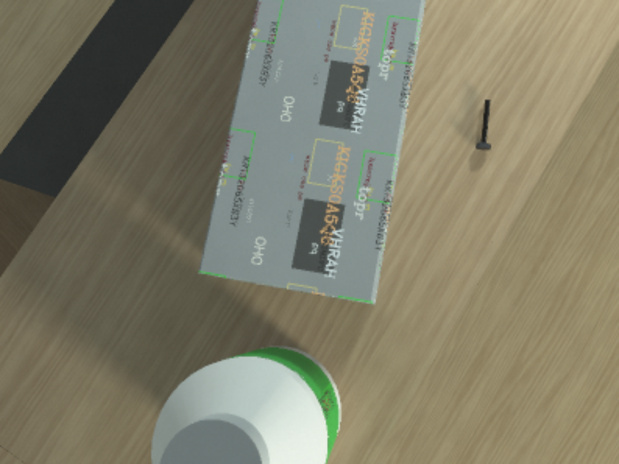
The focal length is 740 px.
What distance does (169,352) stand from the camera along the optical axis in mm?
361

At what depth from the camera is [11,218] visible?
70.7cm

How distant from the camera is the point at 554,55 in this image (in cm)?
35.6

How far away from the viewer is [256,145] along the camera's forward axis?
0.968 ft

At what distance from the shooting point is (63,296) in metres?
0.369

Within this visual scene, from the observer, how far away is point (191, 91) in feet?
1.224

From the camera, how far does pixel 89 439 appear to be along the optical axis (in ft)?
1.183

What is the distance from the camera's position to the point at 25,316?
37.0cm

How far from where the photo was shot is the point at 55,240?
0.372 meters
